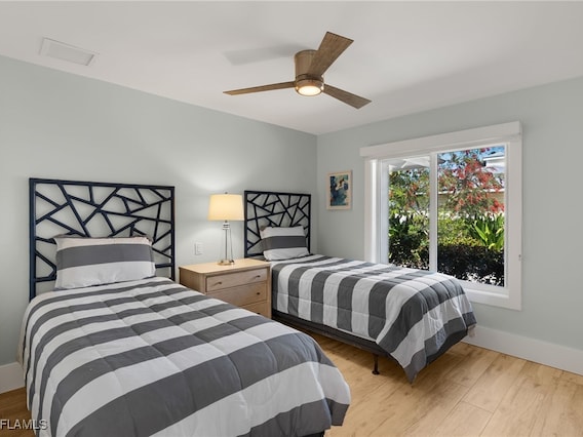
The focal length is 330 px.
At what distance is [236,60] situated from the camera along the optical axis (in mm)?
2382

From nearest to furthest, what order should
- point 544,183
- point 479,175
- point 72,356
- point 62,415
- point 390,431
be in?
point 62,415, point 72,356, point 390,431, point 544,183, point 479,175

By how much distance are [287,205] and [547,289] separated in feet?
9.17

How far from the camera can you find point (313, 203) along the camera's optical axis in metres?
4.60

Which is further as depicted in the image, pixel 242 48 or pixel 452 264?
pixel 452 264

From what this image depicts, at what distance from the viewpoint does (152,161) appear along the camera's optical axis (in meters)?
3.10

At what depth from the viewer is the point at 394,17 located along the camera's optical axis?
1.83 meters

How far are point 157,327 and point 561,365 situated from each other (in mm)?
3077

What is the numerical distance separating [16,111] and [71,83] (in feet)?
1.41

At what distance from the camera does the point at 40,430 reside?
4.39 feet

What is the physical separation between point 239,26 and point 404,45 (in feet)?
3.48

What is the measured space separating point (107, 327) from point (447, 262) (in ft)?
10.2

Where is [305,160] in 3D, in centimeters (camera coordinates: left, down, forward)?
(-19, -78, 447)

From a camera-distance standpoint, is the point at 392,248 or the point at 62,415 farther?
the point at 392,248

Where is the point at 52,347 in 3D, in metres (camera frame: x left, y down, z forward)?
(1.02, 0.55, 1.46)

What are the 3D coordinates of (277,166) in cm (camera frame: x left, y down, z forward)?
(17, -65, 414)

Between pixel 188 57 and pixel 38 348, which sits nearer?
pixel 38 348

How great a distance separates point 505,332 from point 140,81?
12.7 ft

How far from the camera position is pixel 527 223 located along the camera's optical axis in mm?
2813

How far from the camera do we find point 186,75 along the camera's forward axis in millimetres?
2668

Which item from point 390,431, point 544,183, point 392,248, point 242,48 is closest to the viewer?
point 390,431

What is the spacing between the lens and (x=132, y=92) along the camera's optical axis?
117 inches

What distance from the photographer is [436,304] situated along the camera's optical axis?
8.22 ft
